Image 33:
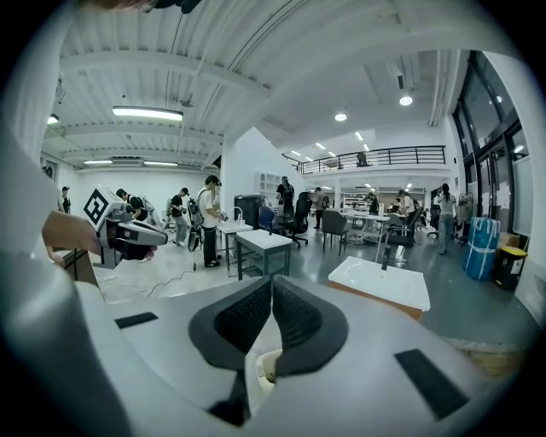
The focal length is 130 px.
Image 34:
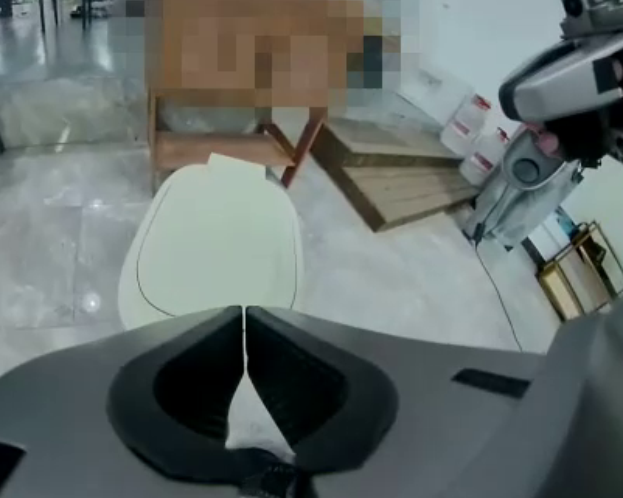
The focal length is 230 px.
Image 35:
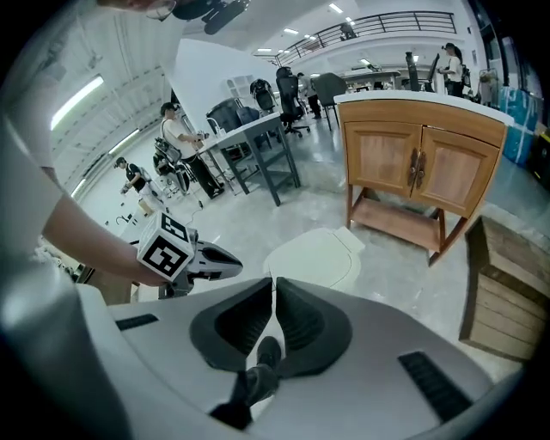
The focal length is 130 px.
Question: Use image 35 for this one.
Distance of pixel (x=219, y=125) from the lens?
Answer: 186 cm

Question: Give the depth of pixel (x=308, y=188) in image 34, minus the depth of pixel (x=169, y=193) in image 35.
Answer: -301 cm

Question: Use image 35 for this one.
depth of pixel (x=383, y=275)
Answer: 56 cm

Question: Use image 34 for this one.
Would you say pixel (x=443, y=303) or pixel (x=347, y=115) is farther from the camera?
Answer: Pixel (x=347, y=115)

